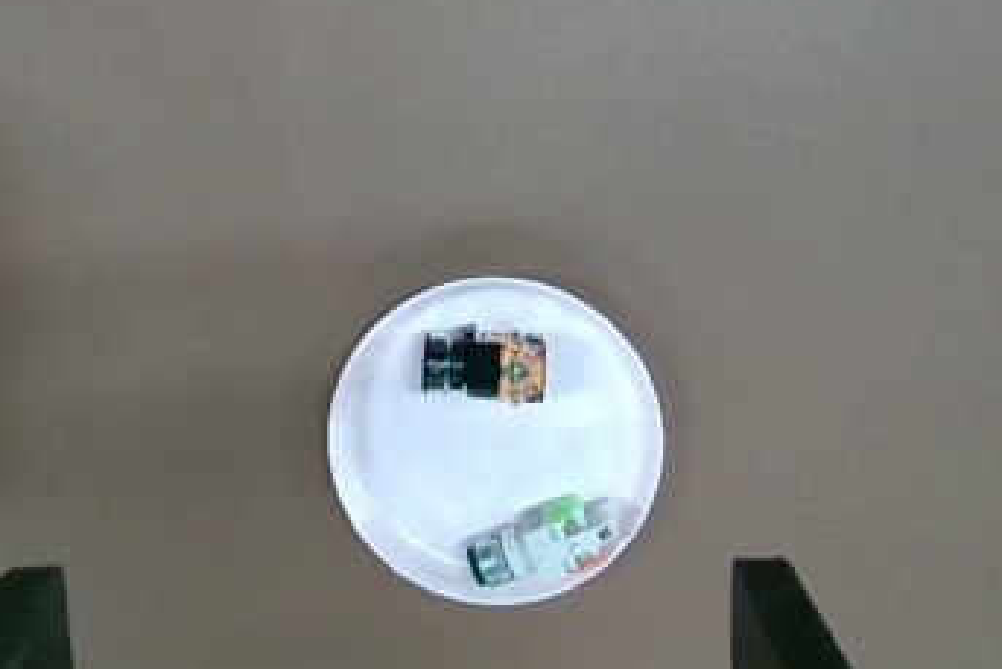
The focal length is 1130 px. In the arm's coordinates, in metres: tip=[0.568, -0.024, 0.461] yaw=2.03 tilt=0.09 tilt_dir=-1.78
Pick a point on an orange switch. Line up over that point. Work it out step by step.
Orange switch: pixel (489, 369)
Spot straight below the gripper: (509, 232)
Gap right in the image ≈ -0.011 m
Gap up in the image ≈ -0.069 m
Image right, in the arm's axes = (cos(yaw), sin(yaw)) = (cos(2.03), sin(2.03)) = (-0.443, 0.896)
Image up, in the arm's axes = (-sin(yaw), cos(yaw)) = (-0.896, -0.443)
Move = gap right × image right + gap up × image up = -0.011 × (-0.443, 0.896) + (-0.069) × (-0.896, -0.443) = (0.067, 0.021) m
New position = tip + move = (0.568, -0.024) + (0.067, 0.021) = (0.635, -0.003) m
Distance to move = √(0.067² + 0.021²) = 0.070 m
Lined up before the move (within 0.02 m)? 0.070 ≥ 0.02, so no
